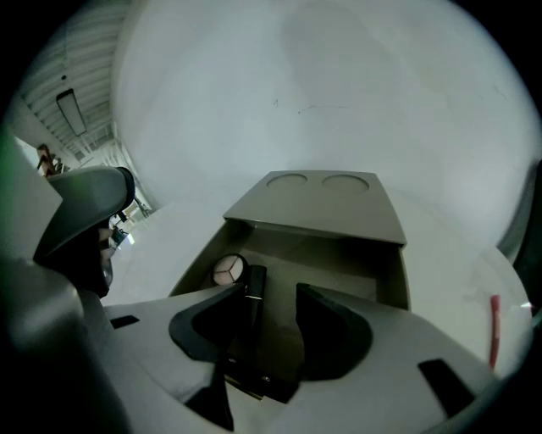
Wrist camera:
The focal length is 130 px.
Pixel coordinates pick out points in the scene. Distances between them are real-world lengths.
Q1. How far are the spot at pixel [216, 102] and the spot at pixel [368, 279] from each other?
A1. approx. 23.4 inches

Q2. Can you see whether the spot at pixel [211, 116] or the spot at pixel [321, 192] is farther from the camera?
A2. the spot at pixel [211, 116]

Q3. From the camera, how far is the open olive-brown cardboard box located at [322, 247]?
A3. approx. 7.0 inches

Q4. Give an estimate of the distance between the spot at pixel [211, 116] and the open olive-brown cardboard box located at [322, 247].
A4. approx. 21.4 inches

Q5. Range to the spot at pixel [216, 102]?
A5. approx. 13.0 inches

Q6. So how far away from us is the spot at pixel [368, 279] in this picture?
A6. approx. 4.9 inches

